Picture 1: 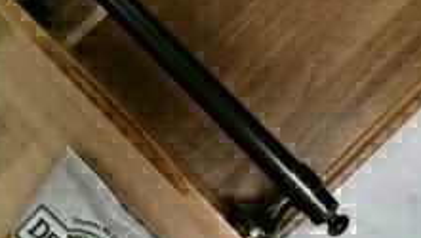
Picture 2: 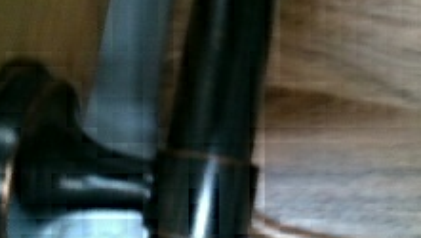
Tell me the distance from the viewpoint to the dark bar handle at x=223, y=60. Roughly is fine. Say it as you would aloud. thirteen centimetres
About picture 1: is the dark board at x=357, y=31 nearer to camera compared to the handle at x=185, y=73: no
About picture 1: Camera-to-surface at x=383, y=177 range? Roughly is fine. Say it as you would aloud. forty-five centimetres
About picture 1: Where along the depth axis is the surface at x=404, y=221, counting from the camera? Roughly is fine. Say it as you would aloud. forty-five centimetres
